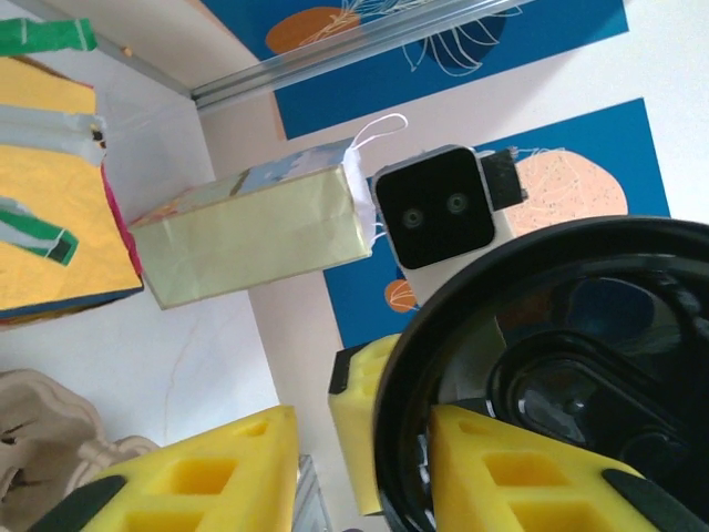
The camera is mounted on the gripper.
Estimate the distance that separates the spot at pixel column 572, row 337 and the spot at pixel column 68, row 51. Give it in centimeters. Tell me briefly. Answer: Best guess: 60.6 centimetres.
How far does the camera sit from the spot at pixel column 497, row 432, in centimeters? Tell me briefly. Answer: Roughly 7.6 centimetres from the viewpoint.
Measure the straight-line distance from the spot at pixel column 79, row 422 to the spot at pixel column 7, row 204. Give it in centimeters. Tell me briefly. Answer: Roughly 22.4 centimetres in a straight line.
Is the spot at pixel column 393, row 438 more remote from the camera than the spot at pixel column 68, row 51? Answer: no
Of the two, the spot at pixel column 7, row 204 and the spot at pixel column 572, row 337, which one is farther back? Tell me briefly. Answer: the spot at pixel column 7, row 204
